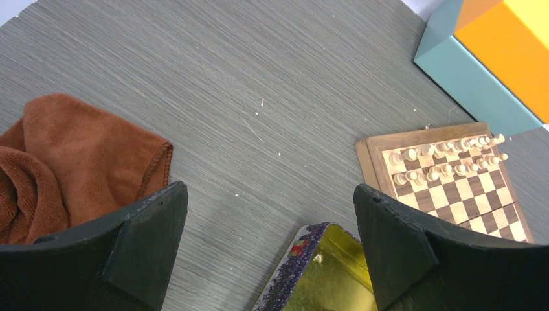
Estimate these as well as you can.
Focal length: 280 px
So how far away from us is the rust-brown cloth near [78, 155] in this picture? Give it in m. 0.215m.
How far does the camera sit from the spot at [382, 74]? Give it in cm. 44.6cm.
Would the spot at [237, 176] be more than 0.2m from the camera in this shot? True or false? True.
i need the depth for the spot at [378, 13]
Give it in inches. 19.1in.
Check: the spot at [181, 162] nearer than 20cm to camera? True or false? False.
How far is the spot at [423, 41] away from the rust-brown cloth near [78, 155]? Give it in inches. 21.4in.
